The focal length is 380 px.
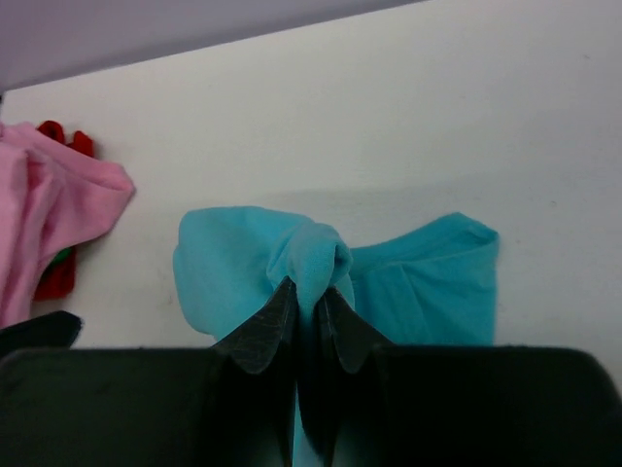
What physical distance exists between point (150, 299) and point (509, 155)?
0.34 metres

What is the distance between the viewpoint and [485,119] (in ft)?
1.04

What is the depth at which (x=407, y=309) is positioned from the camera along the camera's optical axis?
0.28 m

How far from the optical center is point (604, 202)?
27.7 cm

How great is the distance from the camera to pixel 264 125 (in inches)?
14.87

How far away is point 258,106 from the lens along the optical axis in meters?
0.39

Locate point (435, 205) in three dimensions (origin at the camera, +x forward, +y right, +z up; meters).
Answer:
(0.310, 0.103, 0.021)

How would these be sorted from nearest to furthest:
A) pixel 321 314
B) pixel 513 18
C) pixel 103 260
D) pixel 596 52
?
pixel 321 314
pixel 596 52
pixel 513 18
pixel 103 260

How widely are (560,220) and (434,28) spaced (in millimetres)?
207

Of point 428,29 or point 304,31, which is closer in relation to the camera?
point 428,29

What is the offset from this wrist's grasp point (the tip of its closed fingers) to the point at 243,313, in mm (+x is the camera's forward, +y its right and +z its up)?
(18, -26, -17)

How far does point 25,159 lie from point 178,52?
0.21m

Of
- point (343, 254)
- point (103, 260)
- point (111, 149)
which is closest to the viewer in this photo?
point (343, 254)

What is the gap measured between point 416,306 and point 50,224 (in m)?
0.34

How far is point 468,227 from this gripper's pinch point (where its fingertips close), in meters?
0.19

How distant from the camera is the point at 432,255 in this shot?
29.5 centimetres

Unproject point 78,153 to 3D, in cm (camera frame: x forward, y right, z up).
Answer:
(39.5, -24.0, 8.2)

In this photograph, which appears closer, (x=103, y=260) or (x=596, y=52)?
(x=596, y=52)

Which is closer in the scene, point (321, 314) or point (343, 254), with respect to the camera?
point (321, 314)

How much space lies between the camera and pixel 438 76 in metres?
0.34

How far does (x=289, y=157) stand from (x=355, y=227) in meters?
0.10

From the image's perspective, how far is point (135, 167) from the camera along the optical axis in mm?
409

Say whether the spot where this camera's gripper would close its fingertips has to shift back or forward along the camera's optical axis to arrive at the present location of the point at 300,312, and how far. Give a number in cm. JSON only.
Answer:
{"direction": "back", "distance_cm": 3.0}

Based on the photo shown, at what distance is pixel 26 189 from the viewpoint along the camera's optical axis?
0.33 meters

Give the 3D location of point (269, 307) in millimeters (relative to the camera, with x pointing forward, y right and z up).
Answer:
(108, -11, -21)

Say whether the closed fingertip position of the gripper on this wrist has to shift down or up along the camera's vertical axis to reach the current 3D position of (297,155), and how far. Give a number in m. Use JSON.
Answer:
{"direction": "up", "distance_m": 0.091}

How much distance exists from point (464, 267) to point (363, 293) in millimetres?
77
